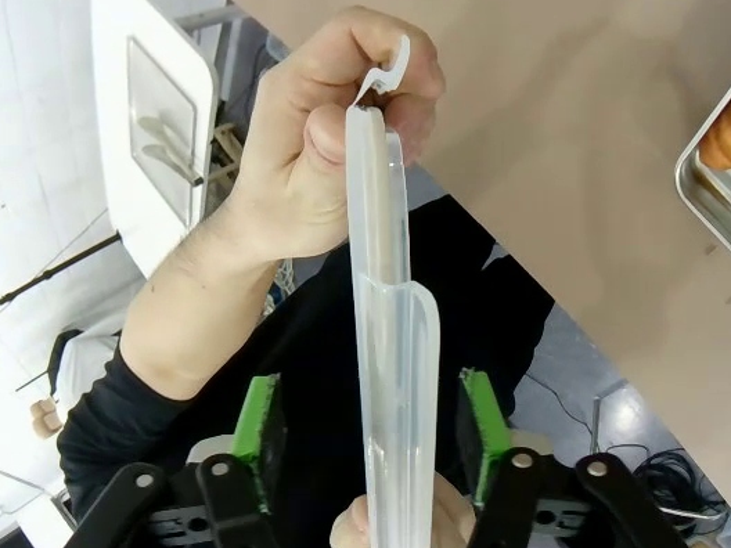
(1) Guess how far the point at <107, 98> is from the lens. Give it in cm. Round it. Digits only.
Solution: 114
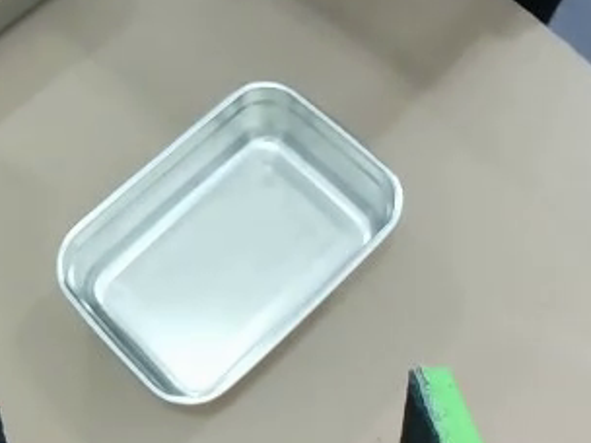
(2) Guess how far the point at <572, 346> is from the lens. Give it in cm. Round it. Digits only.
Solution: 42
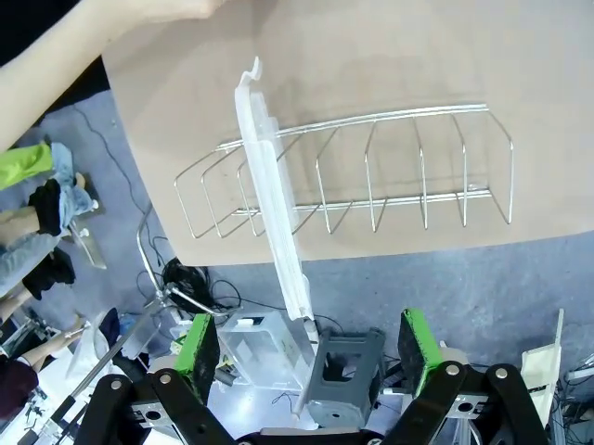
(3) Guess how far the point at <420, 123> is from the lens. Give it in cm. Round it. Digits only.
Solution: 31
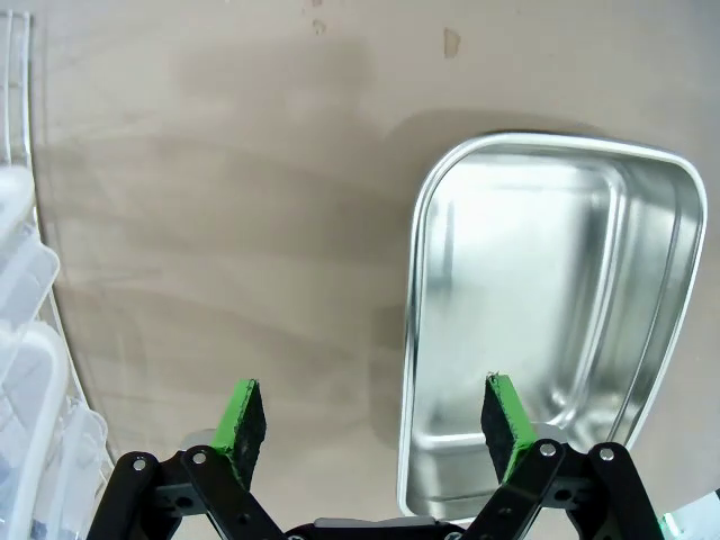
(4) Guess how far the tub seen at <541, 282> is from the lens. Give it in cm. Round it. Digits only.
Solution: 19
